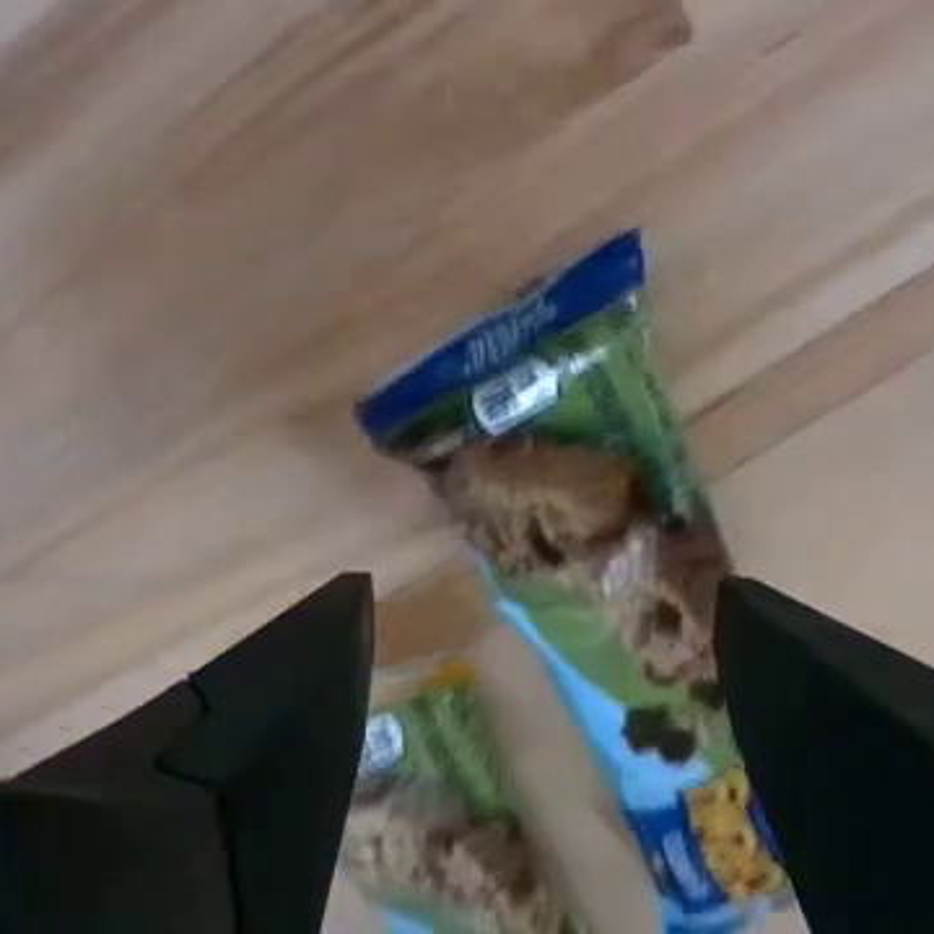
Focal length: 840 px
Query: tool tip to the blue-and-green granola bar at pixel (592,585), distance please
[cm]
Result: 1.7 cm.
